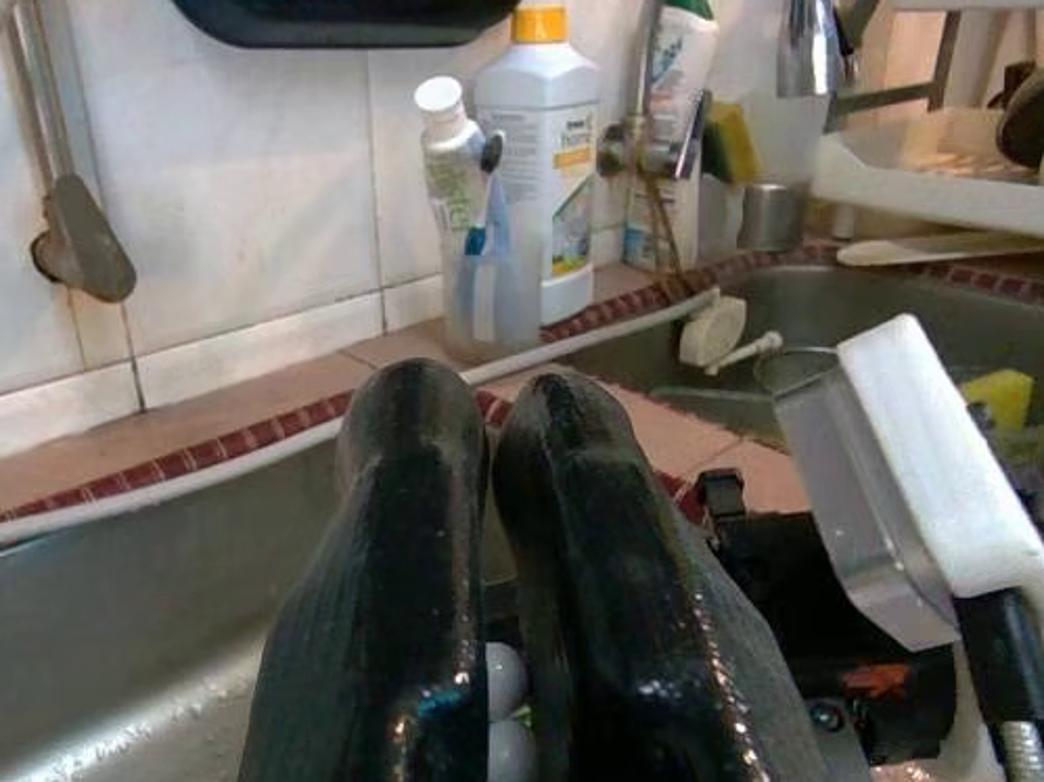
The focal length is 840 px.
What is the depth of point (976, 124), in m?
0.926
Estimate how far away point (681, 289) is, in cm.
73.5
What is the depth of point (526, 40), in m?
0.598
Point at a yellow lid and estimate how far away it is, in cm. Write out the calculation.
Position in the image: (536, 26)
Endpoints: (513, 25), (565, 25)
Apparent size = 565 - 513 = 52 px
Actual size ≈ 3.8 cm
Distance from the camera = focal length * actual size / apparent size = 840 * 3.8 / 52 = 61.4 cm
